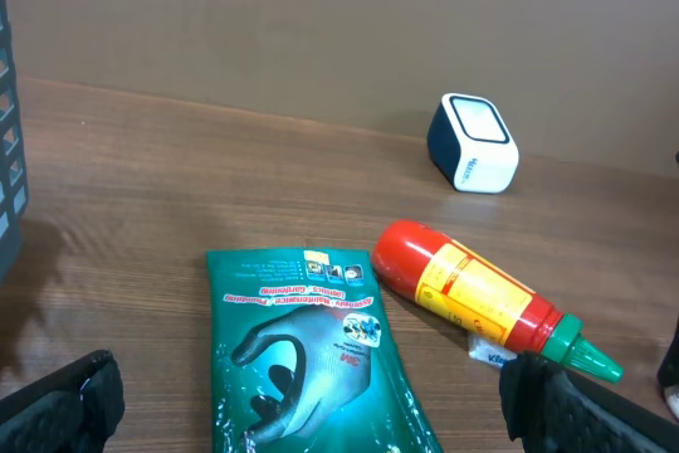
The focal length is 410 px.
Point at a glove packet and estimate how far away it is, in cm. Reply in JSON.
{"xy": [312, 394], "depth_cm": 24.4}
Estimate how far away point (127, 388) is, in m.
0.243
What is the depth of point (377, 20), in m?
0.538
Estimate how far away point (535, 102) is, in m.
0.631
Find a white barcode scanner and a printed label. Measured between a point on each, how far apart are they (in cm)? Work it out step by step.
White barcode scanner: pixel (472, 145), depth ≈ 50.6 cm
Printed label: pixel (465, 291), depth ≈ 29.7 cm
Difference across the image ≈ 17.0 cm
Depth difference = 50.6 − 29.7 = 20.9 cm
Total distance = √(difference across the image² + depth difference²) = √(17.0² + 20.9²) = 26.9 cm
